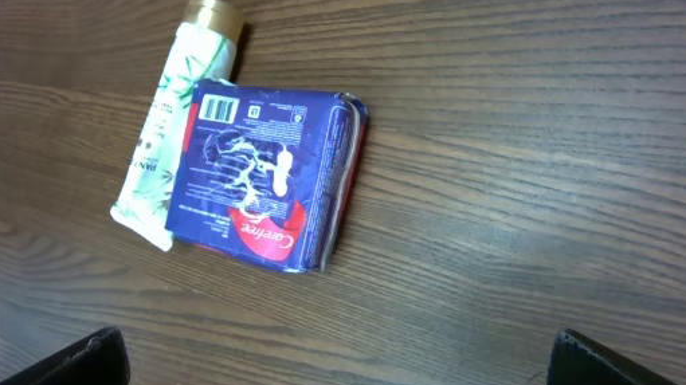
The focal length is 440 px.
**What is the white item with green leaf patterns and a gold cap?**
It is a squeeze tube, like one for hand cream.

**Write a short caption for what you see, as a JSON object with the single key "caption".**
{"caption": "A Carefree pack and a leaf-patterned tube on a dark wooden surface"}

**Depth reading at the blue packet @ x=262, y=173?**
The z-distance from the camera to the blue packet @ x=262, y=173 is 29.1 cm.

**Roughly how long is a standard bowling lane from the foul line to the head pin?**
About 18 metres (60 feet)

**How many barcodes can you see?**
There is one barcode.

